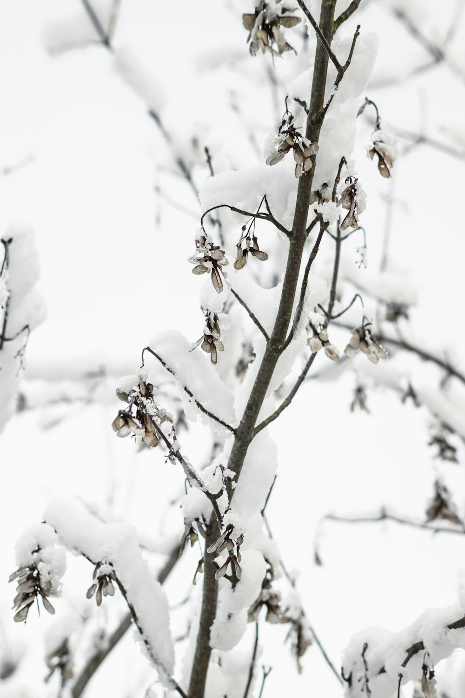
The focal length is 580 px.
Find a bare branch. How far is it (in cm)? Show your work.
Location: (189, 392)
Edge pixels: (144, 347), (233, 432)
Apparent size = sqrt((233 - 144)^2 + (432 - 347)^2) = 123 px
True size ≈ 11.3 cm
Depth = focal length * true size / apparent size = 580 * 11.3 / 123 = 53.3 cm
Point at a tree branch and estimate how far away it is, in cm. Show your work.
Location: (305, 283)
Edge pixels: (286, 348), (321, 216)
Apparent size = sqrt((321 - 286)^2 + (348 - 216)^2) = 137 px
True size ≈ 12.1 cm
Depth = focal length * true size / apparent size = 580 * 12.1 / 137 = 51.2 cm
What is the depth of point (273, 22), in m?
0.42
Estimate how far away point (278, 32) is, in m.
0.42
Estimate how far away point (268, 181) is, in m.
0.53
